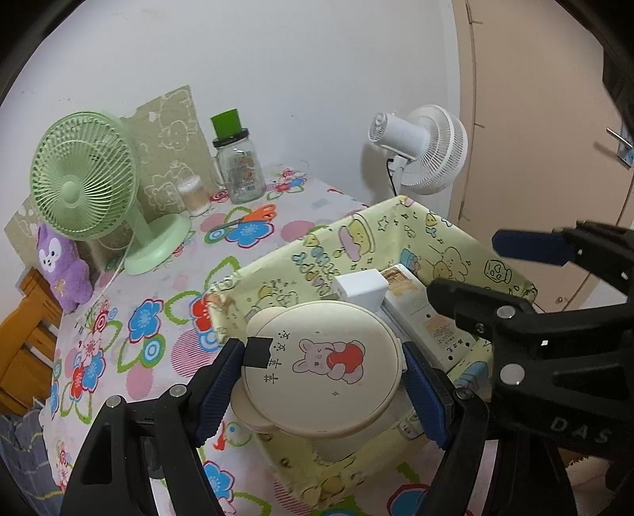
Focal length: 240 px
the yellow cartoon-print fabric basket located at x=356, y=246 z distance from camera: 0.214 m
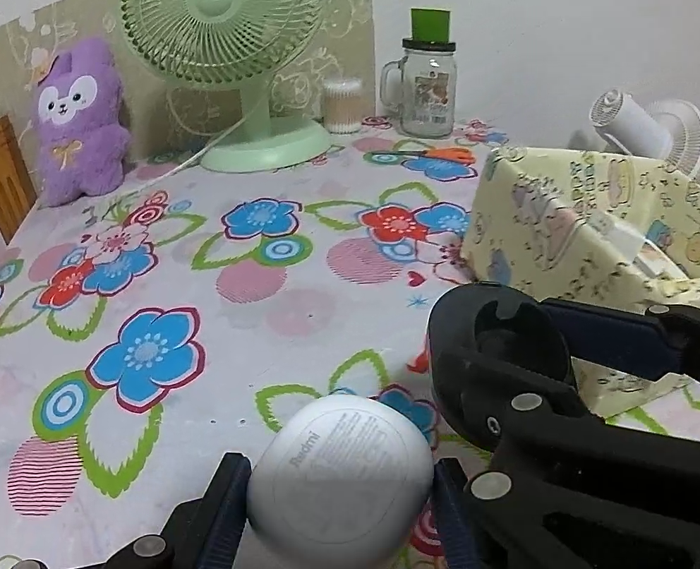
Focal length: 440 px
the yellow cartoon-print box located at x=601, y=197 z distance from camera: 0.297 m
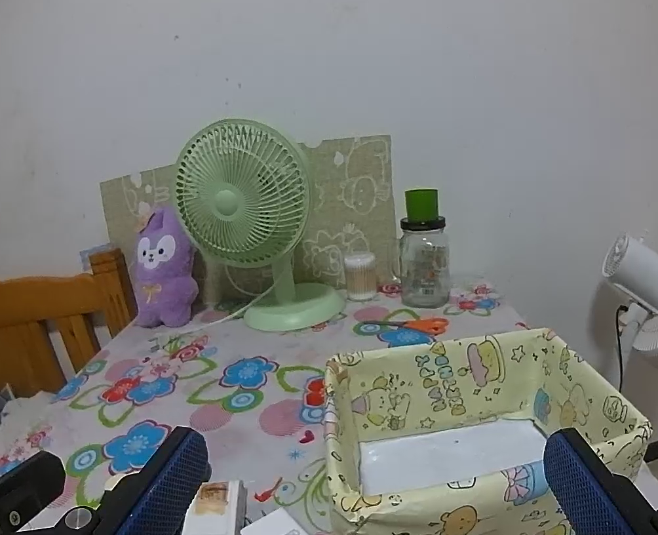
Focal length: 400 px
pixel x=255, y=3 z distance from camera: 0.644 m
